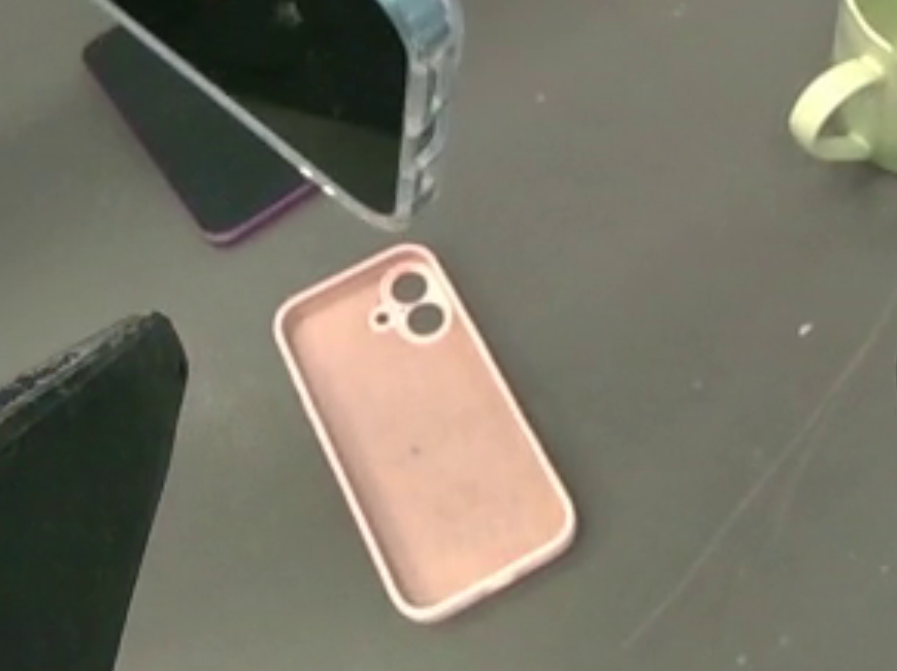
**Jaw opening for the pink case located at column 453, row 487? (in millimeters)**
about 76 mm

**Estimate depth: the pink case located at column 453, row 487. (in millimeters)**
about 478 mm

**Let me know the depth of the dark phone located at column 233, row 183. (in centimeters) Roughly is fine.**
about 56 cm

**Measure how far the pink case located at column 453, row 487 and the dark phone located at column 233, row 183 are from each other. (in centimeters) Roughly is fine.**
about 18 cm

